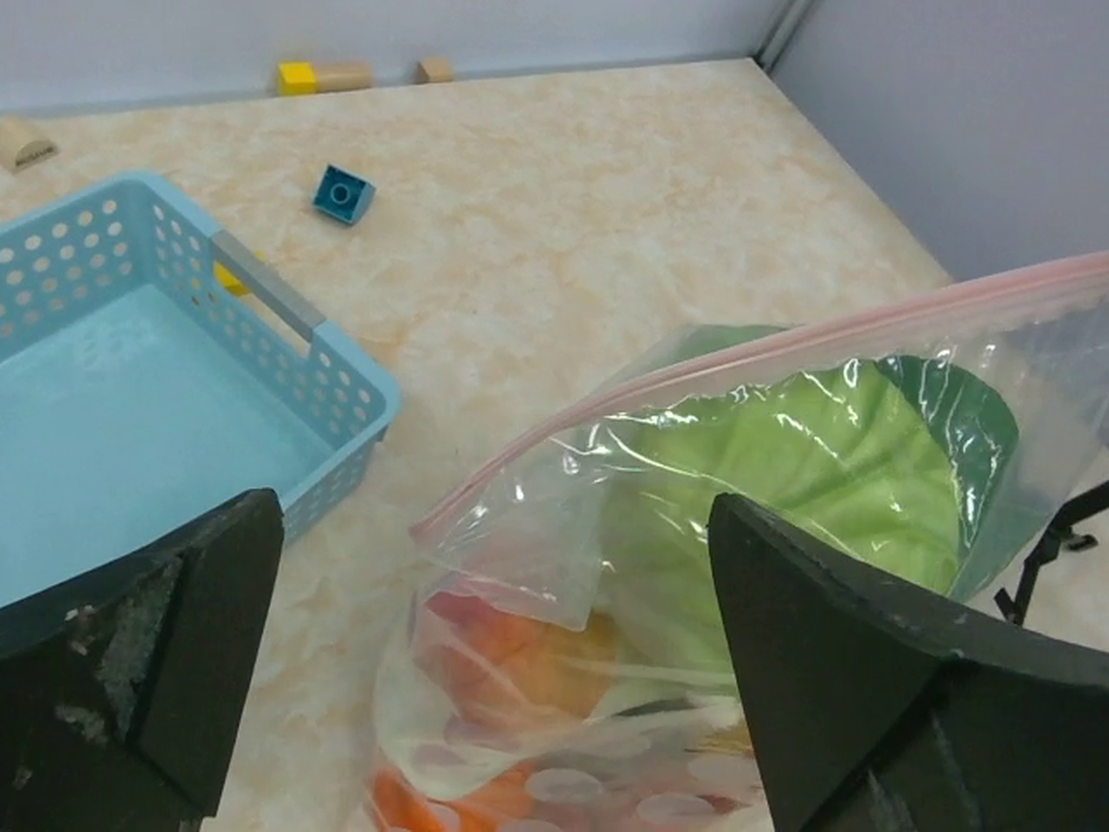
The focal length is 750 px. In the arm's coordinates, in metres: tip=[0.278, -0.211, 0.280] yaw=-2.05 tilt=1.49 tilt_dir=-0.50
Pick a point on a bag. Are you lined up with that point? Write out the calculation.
Bag: pixel (901, 420)
Spot straight below the gripper: (359, 765)
Offset right in the picture ≈ 0.097 m
Offset up in the picture ≈ 0.029 m
Picture right, in the arm's axes = (cos(yaw), sin(yaw)) = (cos(-2.05), sin(-2.05)) = (-0.461, -0.887)
Picture up, in the arm's axes = (-sin(yaw), cos(yaw)) = (0.887, -0.461)
Move = offset right · picture right + offset up · picture up = 0.097 · (-0.461, -0.887) + 0.029 · (0.887, -0.461) = (-0.019, -0.099) m
Goal = tip + move = (0.278, -0.211) + (-0.019, -0.099) = (0.259, -0.310) m
Distance to move = √((-0.019)² + (-0.099)²) = 0.101 m
Lined up (within 0.02 m)? 0.101 ≥ 0.02, so no
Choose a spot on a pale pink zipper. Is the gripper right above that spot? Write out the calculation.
Pale pink zipper: pixel (1066, 281)
Spot straight below the gripper: (359, 765)
Offset right in the picture ≈ 0.139 m
Offset up in the picture ≈ 0.063 m
Picture right, in the arm's axes = (cos(yaw), sin(yaw)) = (cos(-2.05), sin(-2.05)) = (-0.461, -0.887)
Picture up, in the arm's axes = (-sin(yaw), cos(yaw)) = (0.887, -0.461)
Move = offset right · picture right + offset up · picture up = 0.139 · (-0.461, -0.887) + 0.063 · (0.887, -0.461) = (-0.008, -0.152) m
Goal = tip + move = (0.278, -0.211) + (-0.008, -0.152) = (0.270, -0.363) m
Distance to move = √((-0.008)² + (-0.152)²) = 0.152 m
Lined up (within 0.02 m)? 0.152 ≥ 0.02, so no
